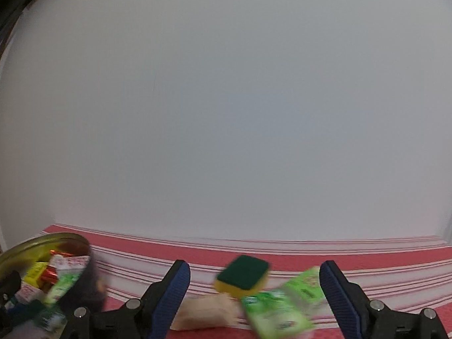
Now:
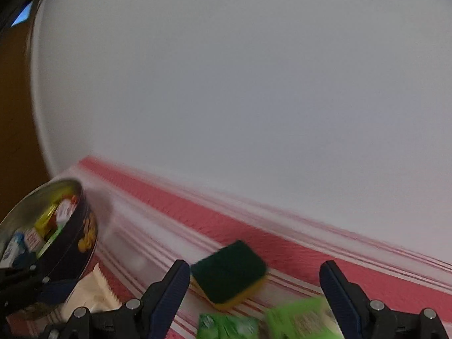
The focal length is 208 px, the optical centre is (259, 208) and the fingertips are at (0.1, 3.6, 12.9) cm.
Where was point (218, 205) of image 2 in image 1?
[220, 246]
